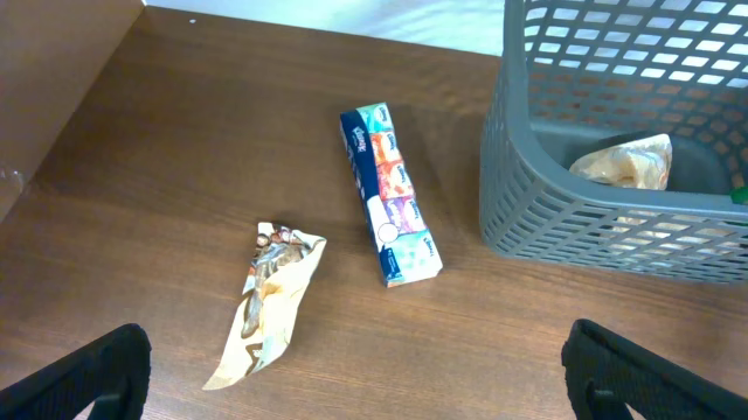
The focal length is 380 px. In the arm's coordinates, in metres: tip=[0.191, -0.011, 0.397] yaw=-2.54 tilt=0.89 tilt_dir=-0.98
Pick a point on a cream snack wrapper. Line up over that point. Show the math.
Cream snack wrapper: pixel (289, 250)
Going straight down, the gripper lands at: (367, 377)
Error right in the image ≈ -0.101 m
Error up in the image ≈ 0.147 m
Image right, in the arm's axes = (cos(yaw), sin(yaw)) = (cos(-2.54), sin(-2.54)) = (-0.824, -0.566)
Image up, in the arm's axes = (-sin(yaw), cos(yaw)) = (0.566, -0.824)
Move = error right · image right + error up · image up = -0.101 · (-0.824, -0.566) + 0.147 · (0.566, -0.824) = (0.166, -0.064) m
Goal = tip + move = (0.191, -0.011) + (0.166, -0.064) = (0.357, -0.075) m
Length of the move = √(0.166² + (-0.064)²) = 0.178 m
Lined up to begin with (within 0.02 m)? 0.178 ≥ 0.02, so no
